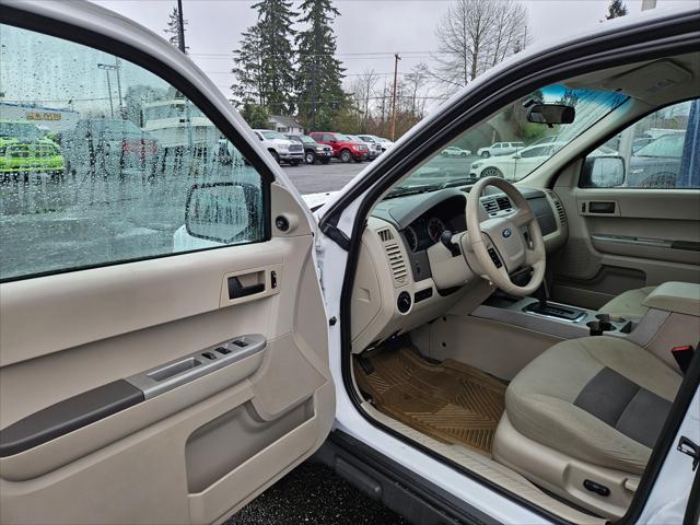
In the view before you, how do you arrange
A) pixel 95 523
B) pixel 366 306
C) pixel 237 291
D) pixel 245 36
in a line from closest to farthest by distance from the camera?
pixel 95 523
pixel 237 291
pixel 366 306
pixel 245 36

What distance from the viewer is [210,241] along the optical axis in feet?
4.46

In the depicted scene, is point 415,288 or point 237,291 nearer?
point 237,291

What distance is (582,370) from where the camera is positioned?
1761 millimetres

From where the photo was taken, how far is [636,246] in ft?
10.0

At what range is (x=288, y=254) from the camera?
1.48m

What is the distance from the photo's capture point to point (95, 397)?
101 centimetres

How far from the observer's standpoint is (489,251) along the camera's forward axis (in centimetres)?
204

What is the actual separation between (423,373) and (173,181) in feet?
5.71

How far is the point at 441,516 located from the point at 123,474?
868 mm

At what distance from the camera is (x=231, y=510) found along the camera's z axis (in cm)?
130

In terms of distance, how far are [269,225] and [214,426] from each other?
0.62 m

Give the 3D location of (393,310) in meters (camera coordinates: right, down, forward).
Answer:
(0.18, 0.20, 1.91)

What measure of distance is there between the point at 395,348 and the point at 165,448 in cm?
165

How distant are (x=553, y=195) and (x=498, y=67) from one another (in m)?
2.28

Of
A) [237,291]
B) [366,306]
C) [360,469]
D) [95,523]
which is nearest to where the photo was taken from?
[95,523]

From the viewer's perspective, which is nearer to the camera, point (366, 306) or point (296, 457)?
point (296, 457)

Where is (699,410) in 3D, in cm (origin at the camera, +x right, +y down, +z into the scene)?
(78, 33, 103)

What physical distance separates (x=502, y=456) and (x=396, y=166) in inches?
42.4

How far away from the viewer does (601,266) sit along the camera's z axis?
126 inches

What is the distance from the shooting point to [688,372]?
1082 millimetres

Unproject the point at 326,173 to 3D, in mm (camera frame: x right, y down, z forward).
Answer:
(-869, -3294, 17047)
